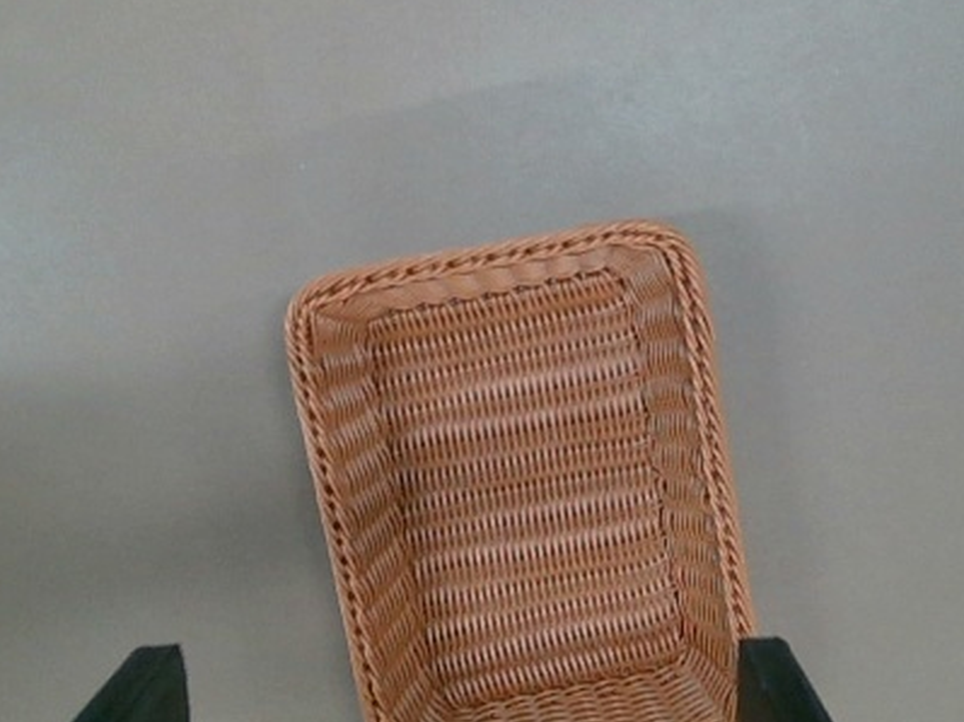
left/right distance from the fingertips to the basket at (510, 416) 0.6 centimeters right.
